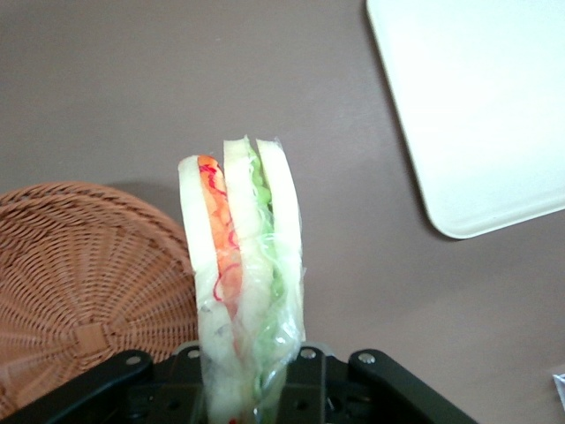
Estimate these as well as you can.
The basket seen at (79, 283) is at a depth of 32.4 centimetres.
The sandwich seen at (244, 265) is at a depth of 13.1 centimetres.
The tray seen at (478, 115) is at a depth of 32.7 centimetres.
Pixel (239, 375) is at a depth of 11.2 centimetres.
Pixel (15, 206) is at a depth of 27.9 centimetres.
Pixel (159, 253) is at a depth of 32.3 centimetres.
